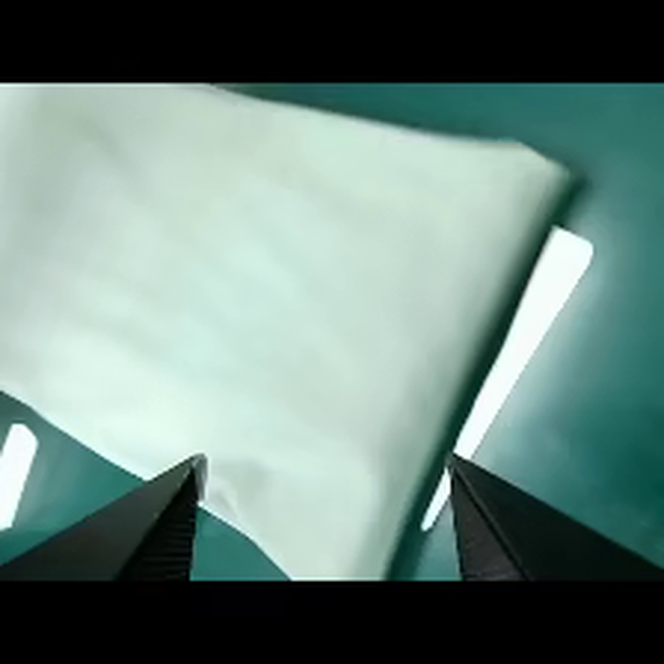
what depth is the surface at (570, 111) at About 0.231 m from the camera.
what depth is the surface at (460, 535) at About 0.155 m from the camera.
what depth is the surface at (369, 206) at About 0.265 m from the camera.
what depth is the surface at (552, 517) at About 0.126 m from the camera.
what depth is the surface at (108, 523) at About 0.126 m from the camera.
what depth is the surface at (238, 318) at About 0.298 m from the camera.
